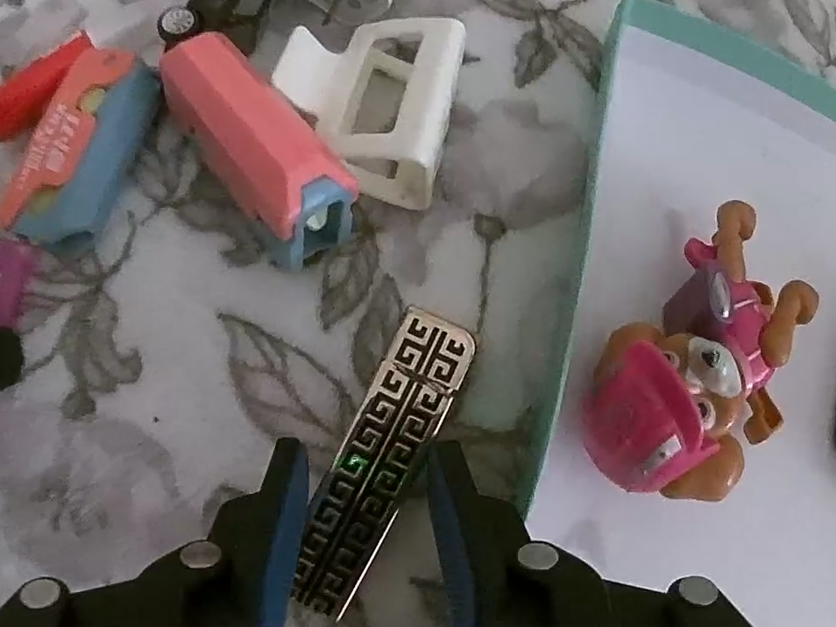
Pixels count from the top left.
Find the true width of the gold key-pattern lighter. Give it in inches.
0.8 in.
